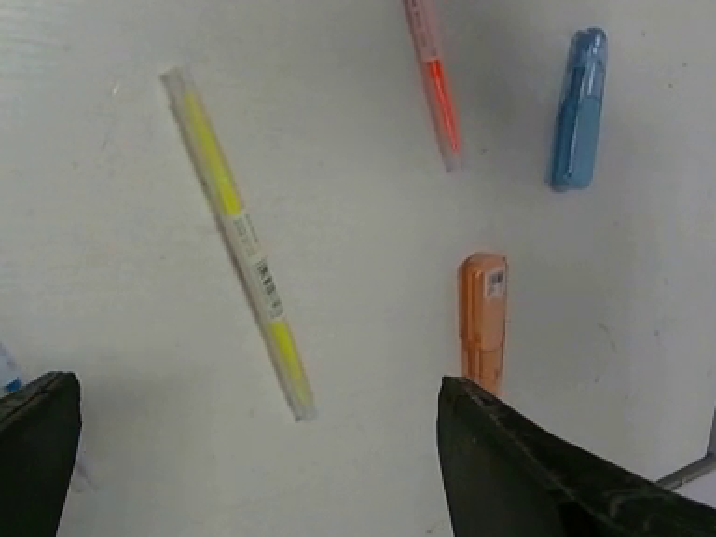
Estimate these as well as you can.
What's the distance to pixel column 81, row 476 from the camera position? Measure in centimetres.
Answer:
Roughly 24.2 centimetres
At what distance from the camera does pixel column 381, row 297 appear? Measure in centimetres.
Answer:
Roughly 33.6 centimetres
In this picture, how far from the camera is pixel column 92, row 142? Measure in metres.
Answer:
Roughly 0.227 metres
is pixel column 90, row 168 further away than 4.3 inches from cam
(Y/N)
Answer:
Y
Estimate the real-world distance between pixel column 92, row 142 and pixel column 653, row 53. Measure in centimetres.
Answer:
Roughly 37.5 centimetres
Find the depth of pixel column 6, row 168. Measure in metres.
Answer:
Roughly 0.209 metres
